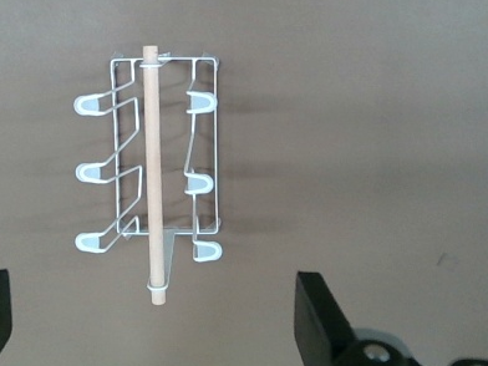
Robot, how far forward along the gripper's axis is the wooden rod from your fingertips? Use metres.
0.28 m
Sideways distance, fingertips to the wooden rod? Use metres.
left 0.02 m
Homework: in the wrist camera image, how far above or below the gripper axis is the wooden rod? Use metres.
up 0.10 m
